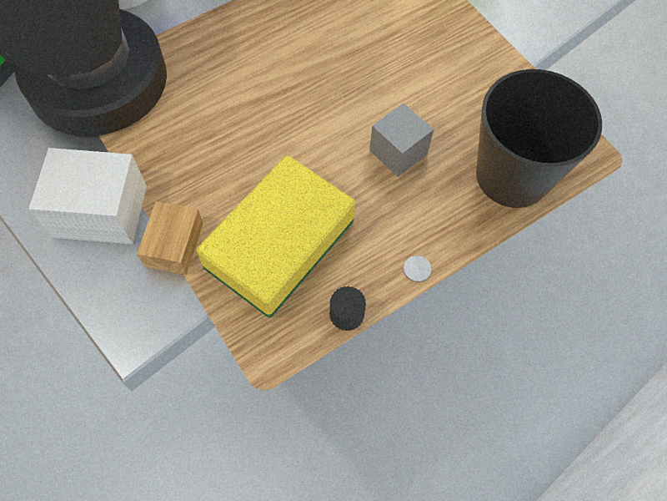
**Question:** does the sponge at (x=277, y=235) exceed 0.4 m in distance from the camera
**Answer:** Yes.

**Question:** Measure the straight-line distance from the point at (x=424, y=25) to the sponge at (x=277, y=235). I need it in metres. Digits only.
**Answer:** 0.281

**Question:** Could you estimate how far the point at (x=416, y=147) is from the camera (metres)? Digits only.
**Answer:** 0.540

**Question:** Guess how far the cup at (x=534, y=132) is from the lens. I need it in metres. Digits only.
**Answer:** 0.552

**Question:** From the camera, how far is the coin at (x=417, y=268) (metres)? Digits only.
**Answer:** 0.521

